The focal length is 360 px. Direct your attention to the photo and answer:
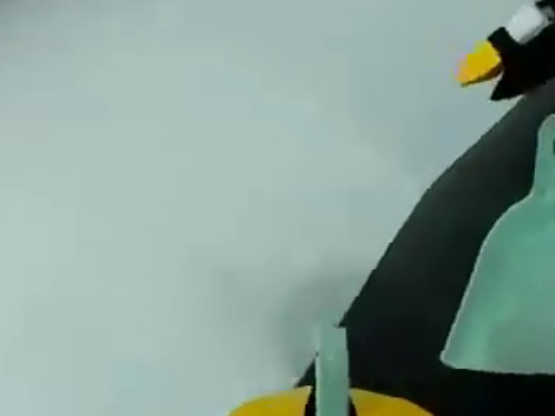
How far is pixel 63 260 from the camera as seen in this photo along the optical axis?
0.617 metres

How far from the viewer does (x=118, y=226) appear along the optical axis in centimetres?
67.1

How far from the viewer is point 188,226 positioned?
702 mm

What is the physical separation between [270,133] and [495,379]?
0.739 meters

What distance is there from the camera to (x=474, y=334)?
0.710 feet

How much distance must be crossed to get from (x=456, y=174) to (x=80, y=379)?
31.46 inches

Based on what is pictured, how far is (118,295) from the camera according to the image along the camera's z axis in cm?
61.8

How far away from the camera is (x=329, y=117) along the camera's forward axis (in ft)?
2.934

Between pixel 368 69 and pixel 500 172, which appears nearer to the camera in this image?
pixel 500 172

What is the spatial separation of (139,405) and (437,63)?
2.840 feet

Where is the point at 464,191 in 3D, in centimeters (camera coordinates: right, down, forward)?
(27.5, -2.7, 47.7)

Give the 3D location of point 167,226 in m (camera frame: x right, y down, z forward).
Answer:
(-0.221, 0.035, 0.693)

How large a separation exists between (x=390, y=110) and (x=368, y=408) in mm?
794

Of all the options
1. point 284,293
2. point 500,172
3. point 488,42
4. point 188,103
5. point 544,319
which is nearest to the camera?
point 544,319

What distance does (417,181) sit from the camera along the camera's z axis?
0.872 meters

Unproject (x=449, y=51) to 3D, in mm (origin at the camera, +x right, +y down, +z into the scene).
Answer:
(321, -311, 586)

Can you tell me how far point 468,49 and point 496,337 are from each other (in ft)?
1.882

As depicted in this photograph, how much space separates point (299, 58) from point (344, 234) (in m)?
0.461

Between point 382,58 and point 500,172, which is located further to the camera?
point 382,58

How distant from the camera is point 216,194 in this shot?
74.4 centimetres

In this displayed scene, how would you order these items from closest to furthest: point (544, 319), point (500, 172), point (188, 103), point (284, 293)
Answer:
point (544, 319), point (500, 172), point (284, 293), point (188, 103)

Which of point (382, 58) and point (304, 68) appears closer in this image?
point (382, 58)

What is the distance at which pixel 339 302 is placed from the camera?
2.301 ft
